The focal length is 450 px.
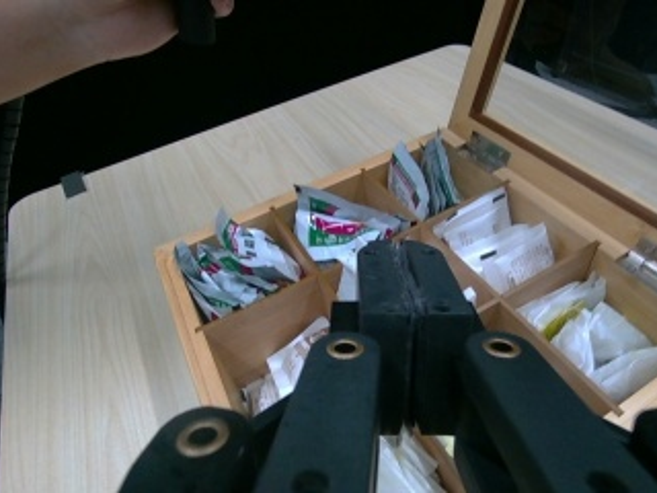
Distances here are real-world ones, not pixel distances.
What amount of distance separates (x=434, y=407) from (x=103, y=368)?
30.4cm

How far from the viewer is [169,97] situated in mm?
927

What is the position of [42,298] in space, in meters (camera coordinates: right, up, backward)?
(-0.235, -0.043, -0.380)

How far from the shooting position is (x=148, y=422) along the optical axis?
0.29 metres

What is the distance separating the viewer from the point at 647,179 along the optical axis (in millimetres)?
226

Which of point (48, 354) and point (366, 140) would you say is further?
point (366, 140)

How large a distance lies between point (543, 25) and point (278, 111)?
34.0cm

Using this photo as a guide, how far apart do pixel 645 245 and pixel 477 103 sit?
0.15m

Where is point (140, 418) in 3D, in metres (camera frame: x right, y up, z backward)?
(-0.119, -0.109, -0.289)

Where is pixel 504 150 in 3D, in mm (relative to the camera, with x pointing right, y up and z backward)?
(119, 65, -295)

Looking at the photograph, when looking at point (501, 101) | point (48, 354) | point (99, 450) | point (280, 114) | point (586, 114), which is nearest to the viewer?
point (586, 114)

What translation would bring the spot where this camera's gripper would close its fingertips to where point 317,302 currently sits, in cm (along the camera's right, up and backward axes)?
(-2.2, -2.6, -14.9)

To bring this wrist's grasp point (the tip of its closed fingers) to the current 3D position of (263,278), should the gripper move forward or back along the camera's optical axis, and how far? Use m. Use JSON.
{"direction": "forward", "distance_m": 0.139}

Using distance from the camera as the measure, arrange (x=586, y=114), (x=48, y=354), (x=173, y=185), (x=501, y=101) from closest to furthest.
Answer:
1. (x=586, y=114)
2. (x=501, y=101)
3. (x=48, y=354)
4. (x=173, y=185)

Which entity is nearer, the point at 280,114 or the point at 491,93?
the point at 491,93

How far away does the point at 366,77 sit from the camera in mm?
588

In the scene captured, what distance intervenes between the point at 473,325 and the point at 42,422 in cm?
32.1

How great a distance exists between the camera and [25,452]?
0.28m

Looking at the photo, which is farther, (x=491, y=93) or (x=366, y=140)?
(x=366, y=140)

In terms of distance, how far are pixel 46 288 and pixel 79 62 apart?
0.20 metres

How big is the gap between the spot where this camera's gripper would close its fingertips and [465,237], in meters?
0.18

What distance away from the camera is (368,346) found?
0.233 ft

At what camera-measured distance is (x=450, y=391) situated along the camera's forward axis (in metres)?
0.08

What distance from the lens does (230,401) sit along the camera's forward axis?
21.1 centimetres

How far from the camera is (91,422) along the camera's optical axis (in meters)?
0.29

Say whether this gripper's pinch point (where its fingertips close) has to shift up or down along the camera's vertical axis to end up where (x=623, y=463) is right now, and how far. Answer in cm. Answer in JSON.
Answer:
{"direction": "down", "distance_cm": 1.7}

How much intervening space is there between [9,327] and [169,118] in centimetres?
67.2
